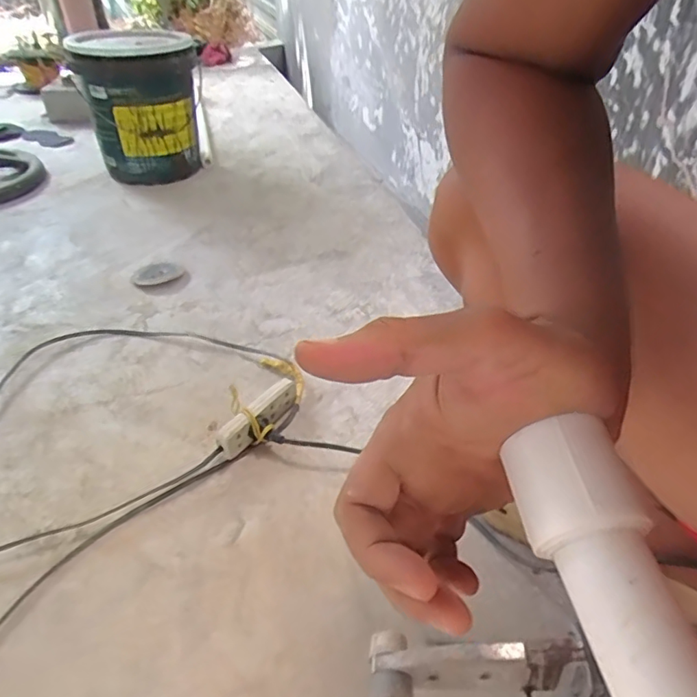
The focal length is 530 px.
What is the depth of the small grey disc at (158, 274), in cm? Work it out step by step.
Opposite edges: (131, 279), (184, 268)
Physical size ≈ 11.2 cm
Apparent size = sqrt((184 - 131)^2 + (279 - 268)^2) = 54 px
Depth = focal length * physical size / apparent size = 530 * 11.2 / 54 = 109.9 cm
